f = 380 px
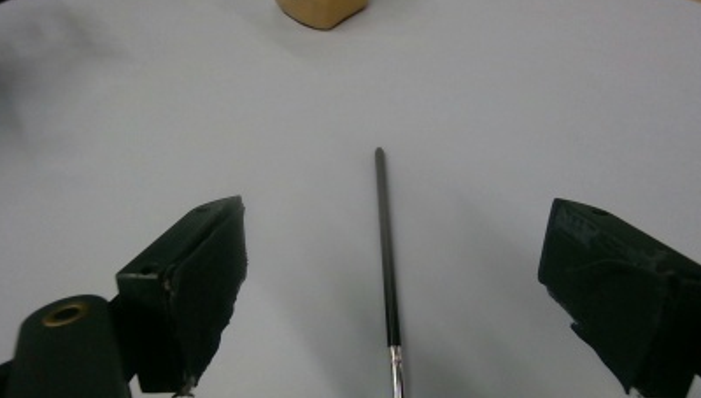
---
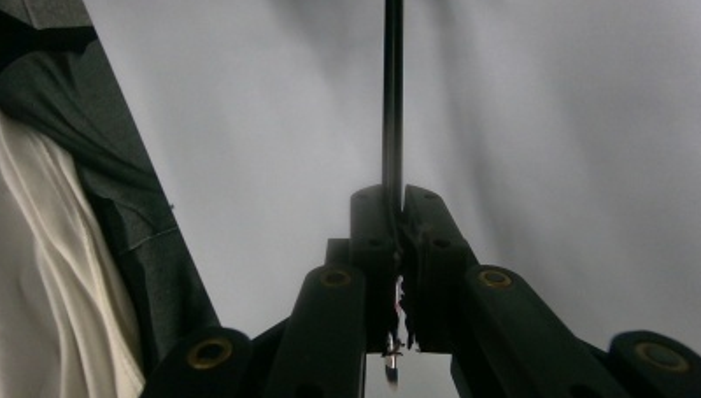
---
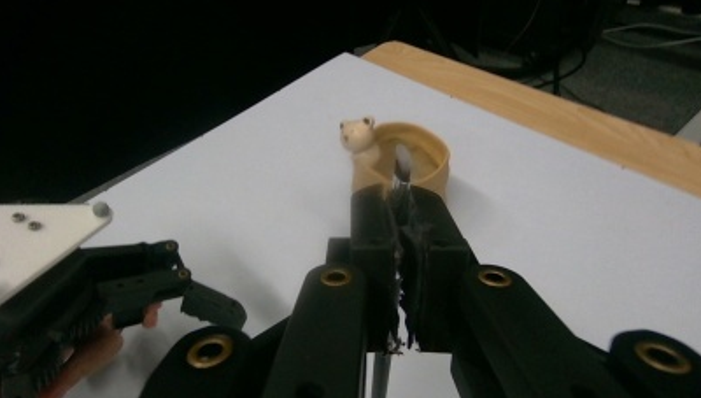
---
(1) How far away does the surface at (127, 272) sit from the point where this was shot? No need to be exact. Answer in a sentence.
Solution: From the lens, the surface at (127, 272) is about 220 millimeters away.
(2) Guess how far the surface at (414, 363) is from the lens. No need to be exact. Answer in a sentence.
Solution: Looking through the camera, the surface at (414, 363) is about 265 millimeters away.
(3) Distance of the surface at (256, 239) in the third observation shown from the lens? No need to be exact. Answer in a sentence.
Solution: Judging by eye, the surface at (256, 239) in the third observation shown is 359 millimeters from the camera.
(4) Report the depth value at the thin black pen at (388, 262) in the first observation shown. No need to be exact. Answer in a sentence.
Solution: The estimated depth of the thin black pen at (388, 262) in the first observation shown from the camera is 192 millimeters.
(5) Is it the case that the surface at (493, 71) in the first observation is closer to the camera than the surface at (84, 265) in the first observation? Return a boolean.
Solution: false
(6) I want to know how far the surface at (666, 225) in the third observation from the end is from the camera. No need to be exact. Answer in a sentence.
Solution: Relative to the camera, the surface at (666, 225) in the third observation from the end sits at a depth of 185 millimeters.
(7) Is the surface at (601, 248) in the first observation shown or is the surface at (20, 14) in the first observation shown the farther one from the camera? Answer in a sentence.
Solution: Of the surface at (601, 248) in the first observation shown and the surface at (20, 14) in the first observation shown, the one with the larger depth is the surface at (20, 14) in the first observation shown.
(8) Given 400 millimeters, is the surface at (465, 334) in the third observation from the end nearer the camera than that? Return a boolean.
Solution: true
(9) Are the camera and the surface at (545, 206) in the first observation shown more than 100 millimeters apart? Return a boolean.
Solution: true
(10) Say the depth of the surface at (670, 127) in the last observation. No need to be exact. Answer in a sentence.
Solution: The camera is separated from the surface at (670, 127) in the last observation by 1218 millimeters.
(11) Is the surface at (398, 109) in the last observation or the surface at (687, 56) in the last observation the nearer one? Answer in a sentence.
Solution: Comparing the surface at (398, 109) in the last observation with the surface at (687, 56) in the last observation, the nearer to the camera is the surface at (398, 109) in the last observation.
